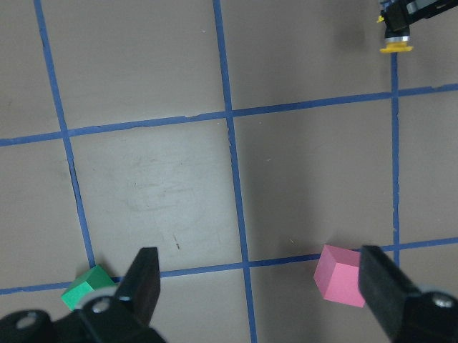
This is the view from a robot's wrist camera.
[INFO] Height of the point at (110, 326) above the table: 15.7 inches
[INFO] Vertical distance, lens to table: 18.9 inches
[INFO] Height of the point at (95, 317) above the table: 15.6 inches
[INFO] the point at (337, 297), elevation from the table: 2.0 inches
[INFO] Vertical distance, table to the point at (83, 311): 15.5 inches
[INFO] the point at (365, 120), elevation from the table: 0.0 inches
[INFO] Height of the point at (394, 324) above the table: 15.1 inches
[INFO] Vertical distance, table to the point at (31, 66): 0.0 inches
